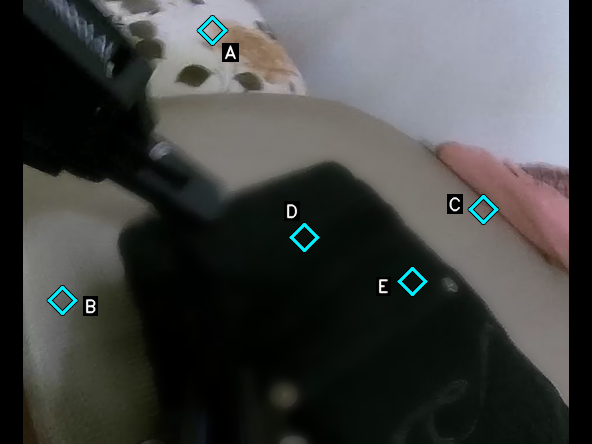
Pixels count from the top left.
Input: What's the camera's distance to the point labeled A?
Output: That's 21.2in.
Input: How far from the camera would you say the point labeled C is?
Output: Roughly 17.0in from the viewpoint.
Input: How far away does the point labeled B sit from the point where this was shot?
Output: The camera is 5.4in from the point labeled B.
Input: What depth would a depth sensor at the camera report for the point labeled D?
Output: Approximately 6.8in.
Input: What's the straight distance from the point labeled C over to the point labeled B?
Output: That's roughly 18.5in.
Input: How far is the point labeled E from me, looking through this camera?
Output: I'd say 6.7in.
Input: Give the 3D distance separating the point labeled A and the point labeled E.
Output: Roughly 21.6in.
